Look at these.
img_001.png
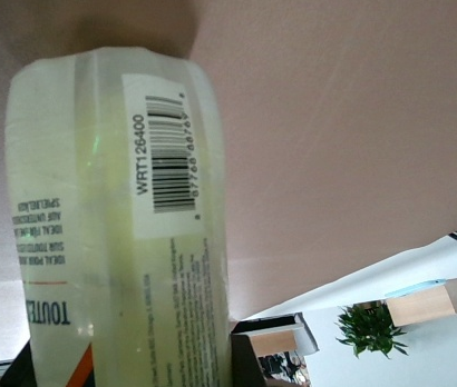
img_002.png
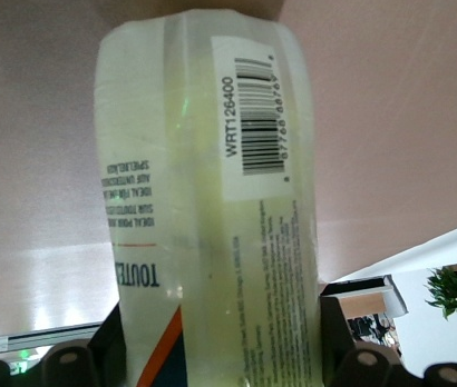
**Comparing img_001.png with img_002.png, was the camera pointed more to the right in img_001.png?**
yes

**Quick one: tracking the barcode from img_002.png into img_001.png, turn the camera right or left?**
left

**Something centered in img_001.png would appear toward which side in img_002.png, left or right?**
right

